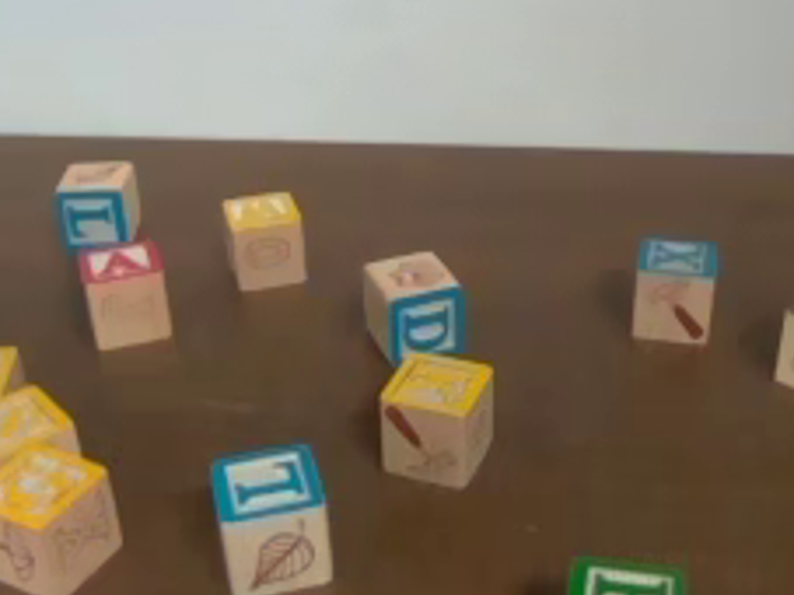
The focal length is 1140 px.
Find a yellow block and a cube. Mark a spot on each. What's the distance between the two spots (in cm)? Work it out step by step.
Yellow block: pixel (438, 383), depth ≈ 38.1 cm
Cube: pixel (267, 491), depth ≈ 33.2 cm
Difference in the image plane ≈ 5.7 cm
Depth difference = 38.1 - 33.2 = 4.9 cm
Total distance = √(difference in the image plane² + depth difference²) = √(5.7² + 4.9²) = 7.5 cm
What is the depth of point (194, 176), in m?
0.61
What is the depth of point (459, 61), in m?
0.62
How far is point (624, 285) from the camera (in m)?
0.51
